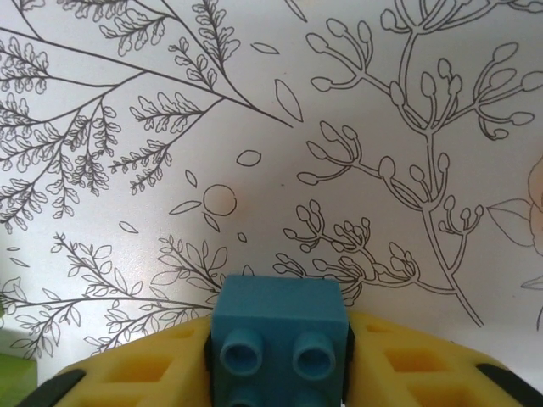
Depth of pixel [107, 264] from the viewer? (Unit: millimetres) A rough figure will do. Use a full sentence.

Relative to the camera, pixel [107, 264] sits at a depth of 96 mm.

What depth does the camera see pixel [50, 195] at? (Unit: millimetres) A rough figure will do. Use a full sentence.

The distance from the camera to pixel [50, 195] comes out to 92 mm.

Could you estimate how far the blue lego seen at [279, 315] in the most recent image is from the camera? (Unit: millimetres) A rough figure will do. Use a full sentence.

The z-distance from the camera to the blue lego seen at [279, 315] in the most recent image is 75 mm.

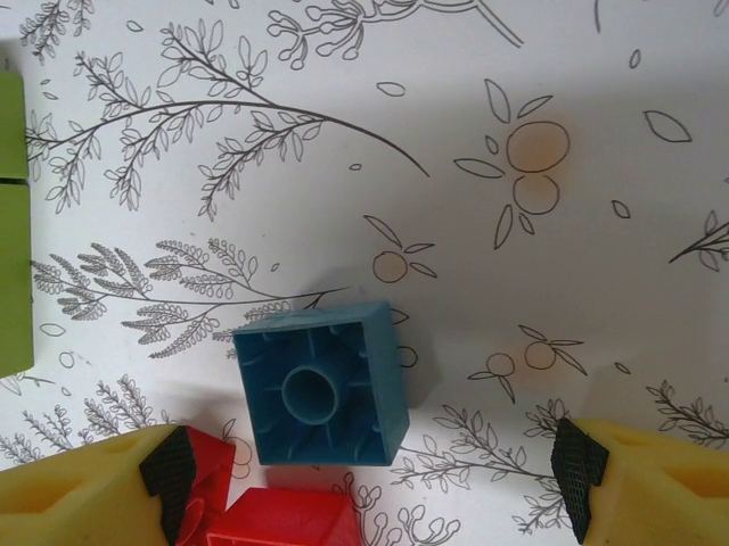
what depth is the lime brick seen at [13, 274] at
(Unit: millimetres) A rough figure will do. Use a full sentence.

The camera is separated from the lime brick seen at [13, 274] by 143 mm.

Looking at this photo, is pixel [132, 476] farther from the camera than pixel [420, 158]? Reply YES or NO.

NO.

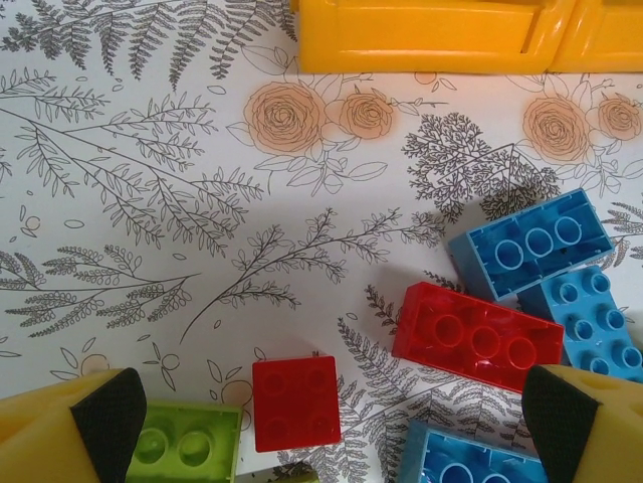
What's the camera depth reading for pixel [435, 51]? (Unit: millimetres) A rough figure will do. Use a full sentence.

The picture puts pixel [435, 51] at a depth of 177 mm.

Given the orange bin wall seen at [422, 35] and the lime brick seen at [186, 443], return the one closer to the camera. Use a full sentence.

In the depth comparison of the orange bin wall seen at [422, 35] and the lime brick seen at [186, 443], the closer one is the lime brick.

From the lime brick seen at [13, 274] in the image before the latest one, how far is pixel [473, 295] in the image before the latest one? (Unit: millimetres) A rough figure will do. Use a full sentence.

distance from the lime brick seen at [13, 274] in the image before the latest one to pixel [473, 295] in the image before the latest one is roughly 145 mm

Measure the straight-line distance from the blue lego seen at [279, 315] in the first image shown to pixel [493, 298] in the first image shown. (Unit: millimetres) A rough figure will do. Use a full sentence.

The estimated distance from pixel [493, 298] in the first image shown to the blue lego seen at [279, 315] in the first image shown is 61 mm.

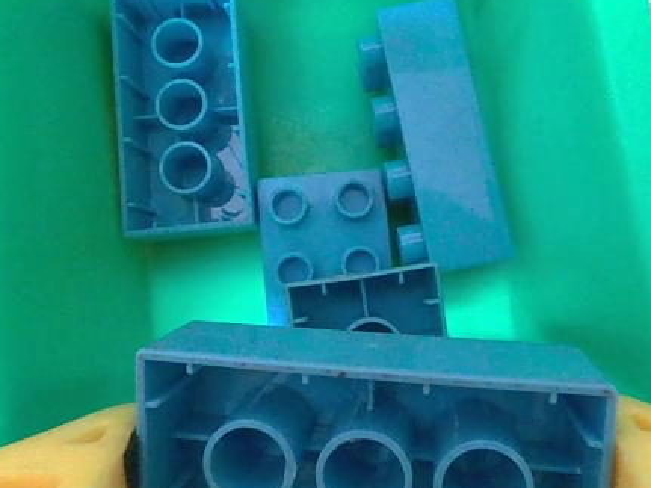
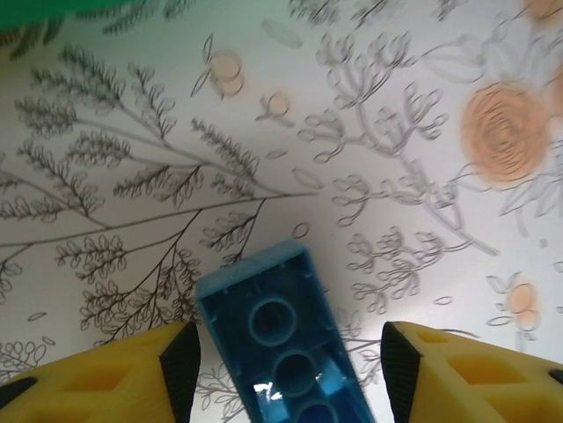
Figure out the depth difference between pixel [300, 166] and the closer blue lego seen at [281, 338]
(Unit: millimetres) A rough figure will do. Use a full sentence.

The depth gap between the blue lego seen at [281, 338] and the farther pixel [300, 166] is 22 mm.

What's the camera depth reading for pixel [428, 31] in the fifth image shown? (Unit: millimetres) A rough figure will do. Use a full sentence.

Along the camera's viewing axis, pixel [428, 31] in the fifth image shown is 122 mm out.

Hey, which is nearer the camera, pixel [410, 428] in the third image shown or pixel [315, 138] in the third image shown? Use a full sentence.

Depth-wise, of pixel [410, 428] in the third image shown and pixel [315, 138] in the third image shown, the nearer is pixel [410, 428] in the third image shown.

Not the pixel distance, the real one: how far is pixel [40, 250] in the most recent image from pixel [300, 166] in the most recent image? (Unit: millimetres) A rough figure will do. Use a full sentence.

distance from pixel [40, 250] in the most recent image to pixel [300, 166] in the most recent image is roughly 82 mm

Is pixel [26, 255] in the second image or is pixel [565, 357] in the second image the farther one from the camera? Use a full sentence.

Of pixel [26, 255] in the second image and pixel [565, 357] in the second image, the one with the larger depth is pixel [26, 255] in the second image.

